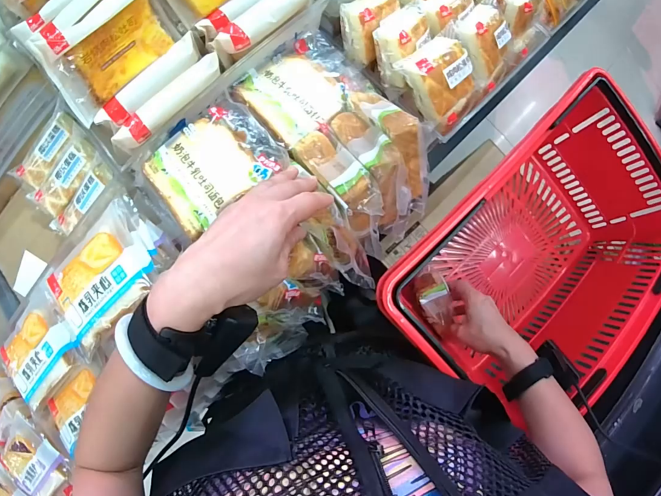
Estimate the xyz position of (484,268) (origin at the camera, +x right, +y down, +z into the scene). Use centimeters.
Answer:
(26.9, 3.7, 61.5)

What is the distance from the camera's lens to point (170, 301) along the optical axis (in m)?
0.220

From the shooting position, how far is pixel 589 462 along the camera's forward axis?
269 mm

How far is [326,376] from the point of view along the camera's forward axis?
310 millimetres

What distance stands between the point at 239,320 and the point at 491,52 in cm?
44.4

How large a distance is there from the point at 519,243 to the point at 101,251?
64.0 centimetres

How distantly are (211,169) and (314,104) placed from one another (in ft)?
0.435

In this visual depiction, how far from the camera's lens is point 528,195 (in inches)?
24.52

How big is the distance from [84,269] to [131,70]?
0.660ft

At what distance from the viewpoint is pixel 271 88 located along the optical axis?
1.237 ft

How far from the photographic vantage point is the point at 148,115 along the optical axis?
0.311 metres

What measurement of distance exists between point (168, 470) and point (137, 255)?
0.643ft

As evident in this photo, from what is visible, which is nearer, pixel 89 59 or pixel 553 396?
pixel 89 59

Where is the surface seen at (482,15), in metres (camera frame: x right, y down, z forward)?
(0.199, -0.302, 0.389)

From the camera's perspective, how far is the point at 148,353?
8.51 inches

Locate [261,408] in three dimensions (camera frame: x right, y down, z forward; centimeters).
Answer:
(-4.6, 10.8, 23.1)

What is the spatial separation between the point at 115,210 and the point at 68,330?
0.138m

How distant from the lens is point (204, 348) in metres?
0.269

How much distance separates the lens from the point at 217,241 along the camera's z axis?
0.243 meters
